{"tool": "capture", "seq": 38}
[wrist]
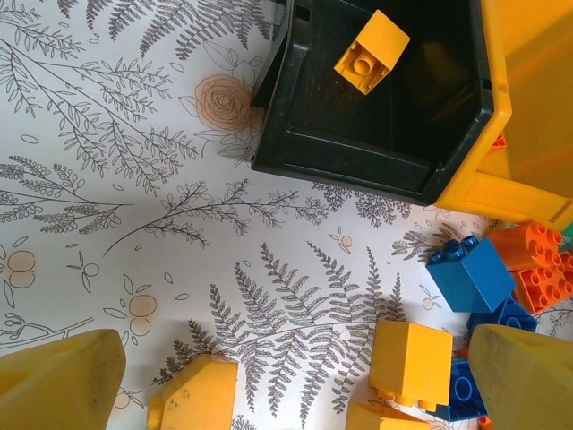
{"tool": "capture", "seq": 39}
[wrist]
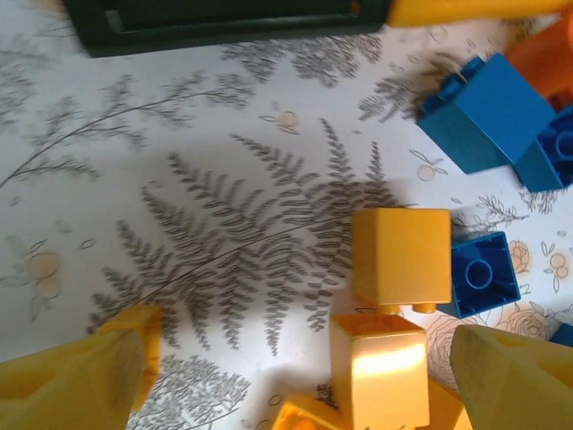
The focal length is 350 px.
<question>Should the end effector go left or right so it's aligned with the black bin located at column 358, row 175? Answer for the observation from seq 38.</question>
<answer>Right.</answer>
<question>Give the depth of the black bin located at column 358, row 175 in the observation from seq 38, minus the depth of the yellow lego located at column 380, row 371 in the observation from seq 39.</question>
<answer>6.7 cm.</answer>
